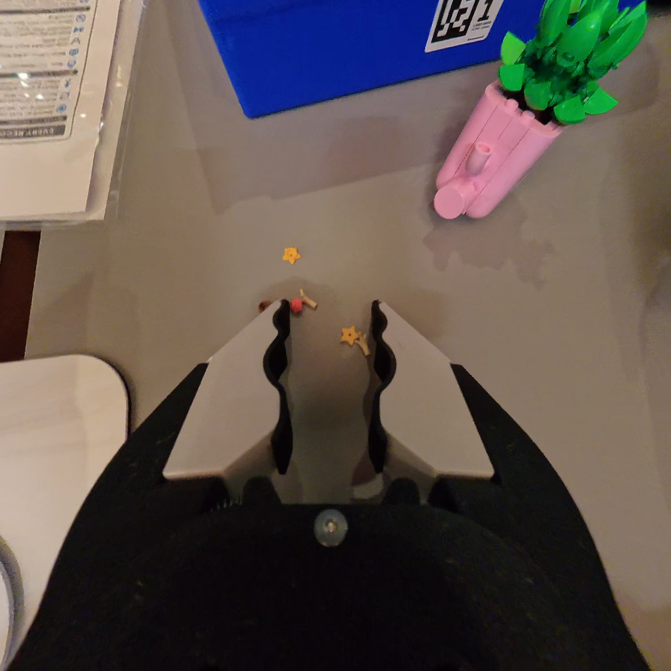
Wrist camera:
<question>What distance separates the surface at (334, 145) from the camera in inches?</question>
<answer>I'd say 6.9 inches.</answer>
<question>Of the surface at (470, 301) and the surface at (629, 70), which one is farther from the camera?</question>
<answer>The farther one is the surface at (629, 70).</answer>
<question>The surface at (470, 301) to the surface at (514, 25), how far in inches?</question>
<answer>About 6.8 inches.</answer>
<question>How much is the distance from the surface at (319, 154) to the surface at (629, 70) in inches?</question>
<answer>I get 8.5 inches.</answer>
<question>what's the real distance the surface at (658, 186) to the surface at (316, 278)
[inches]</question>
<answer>Around 8.4 inches.</answer>
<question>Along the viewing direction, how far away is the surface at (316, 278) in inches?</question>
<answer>I'd estimate 6.2 inches.</answer>
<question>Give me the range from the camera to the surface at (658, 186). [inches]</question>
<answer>Looks like 6.7 inches.</answer>
